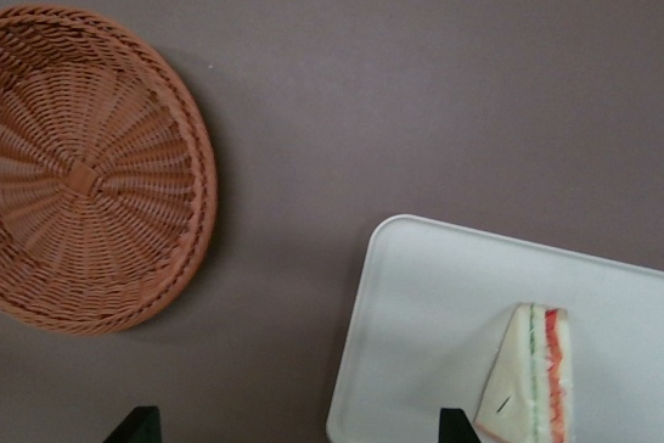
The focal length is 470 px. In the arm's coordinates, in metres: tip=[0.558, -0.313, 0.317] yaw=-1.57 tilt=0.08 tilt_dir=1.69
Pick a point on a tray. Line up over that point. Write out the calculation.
Tray: at (433, 317)
Spot straight below the gripper: (351, 258)
Error right in the image ~ 0.083 m
Error up in the image ~ -0.059 m
Image right, in the arm's axes = (cos(yaw), sin(yaw)) = (cos(-1.57), sin(-1.57)) = (0.001, -1.000)
Image up, in the arm's axes = (-sin(yaw), cos(yaw)) = (1.000, 0.001)
Move = error right * image right + error up * image up = 0.083 * (0.001, -1.000) + (-0.059) * (1.000, 0.001) = (-0.059, -0.083) m
New position = tip + move = (0.558, -0.313) + (-0.059, -0.083) = (0.499, -0.396) m
Length of the move = sqrt((-0.059)**2 + (-0.083)**2) = 0.102 m
Lined up already (within 0.02 m)? 0.102 >= 0.02, so no
